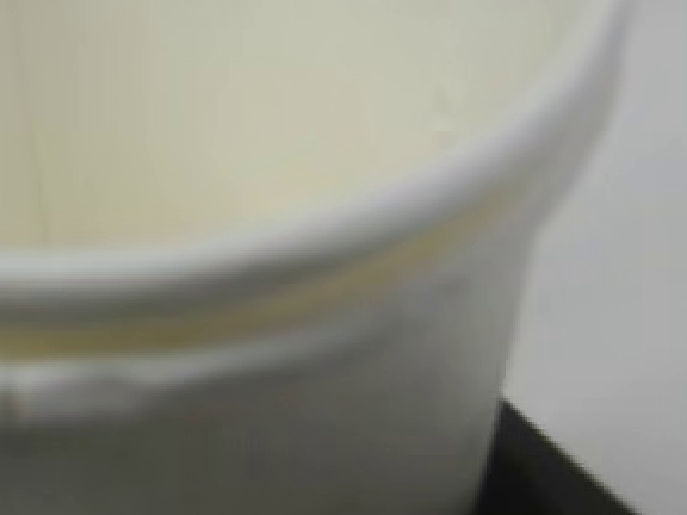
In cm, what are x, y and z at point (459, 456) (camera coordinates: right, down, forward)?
(0.8, 1.4, 8.7)

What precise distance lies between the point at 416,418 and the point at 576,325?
7.87 inches

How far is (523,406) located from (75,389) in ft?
0.65

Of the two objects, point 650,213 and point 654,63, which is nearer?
point 650,213

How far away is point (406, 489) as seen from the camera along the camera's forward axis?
7.9 centimetres

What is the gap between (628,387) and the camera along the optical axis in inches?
9.97

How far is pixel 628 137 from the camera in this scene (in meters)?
0.33

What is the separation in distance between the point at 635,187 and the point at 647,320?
5.4 cm

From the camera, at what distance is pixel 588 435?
0.24 meters

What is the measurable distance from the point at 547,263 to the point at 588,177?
4.0 centimetres

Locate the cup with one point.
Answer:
(110, 153)

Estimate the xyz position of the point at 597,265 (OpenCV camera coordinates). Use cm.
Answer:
(5.9, 0.2, 28.6)

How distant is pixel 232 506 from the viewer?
6.7cm

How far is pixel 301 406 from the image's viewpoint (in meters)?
0.06

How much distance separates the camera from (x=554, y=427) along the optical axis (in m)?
0.24

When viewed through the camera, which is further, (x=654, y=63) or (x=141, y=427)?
(x=654, y=63)

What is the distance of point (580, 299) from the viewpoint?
10.87 inches
